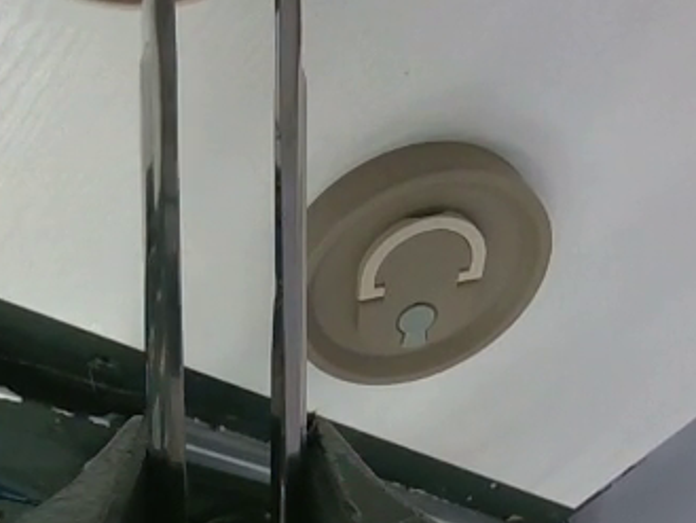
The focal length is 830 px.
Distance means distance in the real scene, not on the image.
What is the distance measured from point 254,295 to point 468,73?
121 mm

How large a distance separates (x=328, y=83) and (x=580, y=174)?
5.06 inches

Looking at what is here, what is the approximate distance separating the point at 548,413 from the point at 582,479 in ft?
0.298

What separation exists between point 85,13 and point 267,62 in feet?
0.206

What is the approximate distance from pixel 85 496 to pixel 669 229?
366mm

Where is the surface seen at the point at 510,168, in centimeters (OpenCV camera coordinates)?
(6.3, -3.6, 34.2)

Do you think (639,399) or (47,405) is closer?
(47,405)

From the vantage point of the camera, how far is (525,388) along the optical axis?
45.8cm

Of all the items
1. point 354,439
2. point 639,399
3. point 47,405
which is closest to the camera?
point 47,405

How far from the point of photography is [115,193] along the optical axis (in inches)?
11.65

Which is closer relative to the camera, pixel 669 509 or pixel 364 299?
pixel 364 299

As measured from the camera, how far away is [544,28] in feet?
1.038

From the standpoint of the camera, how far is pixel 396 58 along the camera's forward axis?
302mm

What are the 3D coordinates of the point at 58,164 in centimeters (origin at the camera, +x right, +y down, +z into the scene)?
(-10.1, -3.4, 28.0)

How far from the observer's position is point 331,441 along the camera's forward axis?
12.5 centimetres

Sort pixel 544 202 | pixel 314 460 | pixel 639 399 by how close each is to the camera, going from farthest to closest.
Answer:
pixel 639 399, pixel 544 202, pixel 314 460

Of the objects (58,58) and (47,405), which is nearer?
(58,58)

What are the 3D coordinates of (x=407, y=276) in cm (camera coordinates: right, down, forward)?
(2.3, 0.7, 34.7)

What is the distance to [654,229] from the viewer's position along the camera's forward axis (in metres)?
0.409

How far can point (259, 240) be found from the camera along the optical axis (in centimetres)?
33.2

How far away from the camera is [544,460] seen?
0.515 m

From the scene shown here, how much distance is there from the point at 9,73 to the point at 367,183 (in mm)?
135

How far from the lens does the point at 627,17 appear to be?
0.326 m
